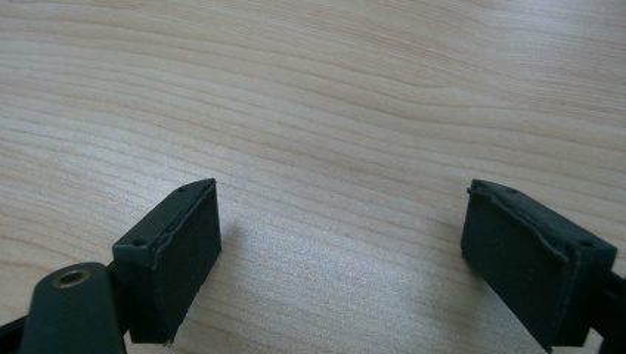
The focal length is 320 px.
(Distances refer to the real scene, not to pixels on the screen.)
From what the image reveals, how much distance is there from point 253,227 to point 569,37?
166 millimetres

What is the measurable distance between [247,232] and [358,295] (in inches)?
1.59

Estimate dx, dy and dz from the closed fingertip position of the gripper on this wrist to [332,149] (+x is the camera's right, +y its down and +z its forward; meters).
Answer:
(-0.001, -0.017, 0.008)

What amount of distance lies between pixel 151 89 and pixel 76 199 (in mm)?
53

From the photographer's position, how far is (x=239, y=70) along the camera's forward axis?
140 mm

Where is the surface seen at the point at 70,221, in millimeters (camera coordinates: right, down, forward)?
(-81, 15, 107)

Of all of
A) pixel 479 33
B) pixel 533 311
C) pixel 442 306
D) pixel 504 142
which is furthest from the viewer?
pixel 479 33

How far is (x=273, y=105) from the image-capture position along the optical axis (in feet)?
0.428

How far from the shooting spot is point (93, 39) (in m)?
0.150

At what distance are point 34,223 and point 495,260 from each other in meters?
0.140

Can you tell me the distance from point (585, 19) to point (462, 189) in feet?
0.390

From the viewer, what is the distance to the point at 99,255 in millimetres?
102

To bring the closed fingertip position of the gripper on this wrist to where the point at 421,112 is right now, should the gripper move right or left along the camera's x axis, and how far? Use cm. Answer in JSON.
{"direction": "right", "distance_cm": 3.5}

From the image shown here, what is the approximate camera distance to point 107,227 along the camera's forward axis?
10.6 centimetres

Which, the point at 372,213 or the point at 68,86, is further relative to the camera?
the point at 68,86

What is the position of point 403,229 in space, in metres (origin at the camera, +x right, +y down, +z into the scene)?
(0.030, 0.017, 0.106)

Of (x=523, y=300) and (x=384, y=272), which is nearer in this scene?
(x=523, y=300)

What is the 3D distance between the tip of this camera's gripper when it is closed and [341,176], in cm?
0.7

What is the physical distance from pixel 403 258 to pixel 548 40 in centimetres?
12.8

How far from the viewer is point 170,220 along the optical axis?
68 millimetres

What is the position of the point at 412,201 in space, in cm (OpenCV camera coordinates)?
(3.5, 0.9, 11.1)

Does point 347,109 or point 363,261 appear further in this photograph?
point 347,109

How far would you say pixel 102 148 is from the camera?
12.1cm

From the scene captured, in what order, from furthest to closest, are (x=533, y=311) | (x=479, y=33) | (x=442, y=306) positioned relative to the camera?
(x=479, y=33)
(x=442, y=306)
(x=533, y=311)

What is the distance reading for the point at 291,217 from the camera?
0.108m

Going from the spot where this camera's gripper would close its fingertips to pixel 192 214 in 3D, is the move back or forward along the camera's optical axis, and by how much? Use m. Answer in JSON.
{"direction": "back", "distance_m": 0.039}

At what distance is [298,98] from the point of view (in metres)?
0.132
